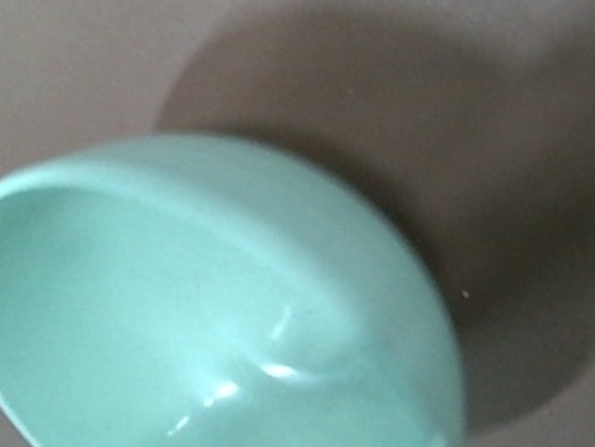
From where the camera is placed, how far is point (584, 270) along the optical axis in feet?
0.61

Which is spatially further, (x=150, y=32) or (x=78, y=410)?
(x=78, y=410)

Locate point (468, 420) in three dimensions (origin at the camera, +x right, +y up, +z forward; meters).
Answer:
(0.051, -0.059, 0.228)

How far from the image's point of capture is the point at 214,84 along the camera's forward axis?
8.28 inches

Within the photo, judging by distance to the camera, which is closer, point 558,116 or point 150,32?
point 558,116

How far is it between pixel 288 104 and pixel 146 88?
4.5 centimetres

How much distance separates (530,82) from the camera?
169 millimetres

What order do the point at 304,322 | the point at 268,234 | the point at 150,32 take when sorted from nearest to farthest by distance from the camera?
1. the point at 268,234
2. the point at 150,32
3. the point at 304,322

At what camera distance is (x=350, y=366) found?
0.23 m

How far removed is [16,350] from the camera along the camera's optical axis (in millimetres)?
230

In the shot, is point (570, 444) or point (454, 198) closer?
point (454, 198)

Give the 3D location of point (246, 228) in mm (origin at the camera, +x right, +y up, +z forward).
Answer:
(-10, -1, 162)

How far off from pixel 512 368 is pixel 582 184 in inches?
2.43

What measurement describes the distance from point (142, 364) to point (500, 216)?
12.1 centimetres

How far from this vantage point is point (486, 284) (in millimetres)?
201

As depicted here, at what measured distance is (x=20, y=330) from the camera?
229mm

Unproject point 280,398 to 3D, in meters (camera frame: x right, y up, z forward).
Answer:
(-0.005, -0.054, 0.245)

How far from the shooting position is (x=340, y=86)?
19.3 cm

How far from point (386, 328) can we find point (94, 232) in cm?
9.6

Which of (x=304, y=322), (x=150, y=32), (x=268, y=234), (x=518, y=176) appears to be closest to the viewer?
(x=268, y=234)

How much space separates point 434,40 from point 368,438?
116mm

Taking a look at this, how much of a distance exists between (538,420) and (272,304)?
85 mm

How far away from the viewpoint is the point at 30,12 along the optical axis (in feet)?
0.75
